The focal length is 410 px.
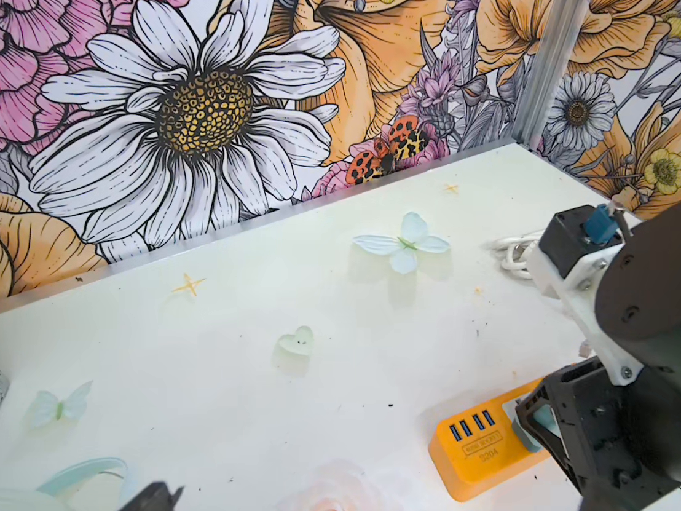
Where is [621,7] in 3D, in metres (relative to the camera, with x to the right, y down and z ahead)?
(0.418, -0.343, 0.584)

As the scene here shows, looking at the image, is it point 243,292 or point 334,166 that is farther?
point 334,166

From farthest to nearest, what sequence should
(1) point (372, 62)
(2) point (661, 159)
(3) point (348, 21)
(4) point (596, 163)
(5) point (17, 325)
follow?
(4) point (596, 163) → (2) point (661, 159) → (1) point (372, 62) → (3) point (348, 21) → (5) point (17, 325)

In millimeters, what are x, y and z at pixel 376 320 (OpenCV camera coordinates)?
(40, 64, 431)

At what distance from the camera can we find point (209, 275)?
0.472 m

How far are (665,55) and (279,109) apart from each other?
21.33 inches

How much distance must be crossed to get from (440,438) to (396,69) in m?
0.445

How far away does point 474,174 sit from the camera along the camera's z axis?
2.115 ft

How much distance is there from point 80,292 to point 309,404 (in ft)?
0.871

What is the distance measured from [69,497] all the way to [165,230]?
283mm

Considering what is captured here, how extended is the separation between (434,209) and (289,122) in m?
0.220

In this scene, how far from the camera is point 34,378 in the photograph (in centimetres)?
37.8

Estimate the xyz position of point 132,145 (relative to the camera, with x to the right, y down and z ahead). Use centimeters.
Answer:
(-20.5, -10.2, 44.5)

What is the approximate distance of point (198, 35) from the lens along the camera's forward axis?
42.0cm

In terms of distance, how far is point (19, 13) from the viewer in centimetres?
35.1

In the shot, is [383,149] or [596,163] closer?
[383,149]

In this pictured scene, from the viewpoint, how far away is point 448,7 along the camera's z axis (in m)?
0.549

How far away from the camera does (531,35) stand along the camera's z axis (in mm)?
667

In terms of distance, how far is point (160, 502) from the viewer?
9.3 centimetres

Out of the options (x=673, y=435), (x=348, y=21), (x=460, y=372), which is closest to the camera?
(x=673, y=435)

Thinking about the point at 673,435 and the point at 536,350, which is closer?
the point at 673,435

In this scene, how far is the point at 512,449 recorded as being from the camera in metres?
0.300

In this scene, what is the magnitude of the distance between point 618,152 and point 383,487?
640 mm
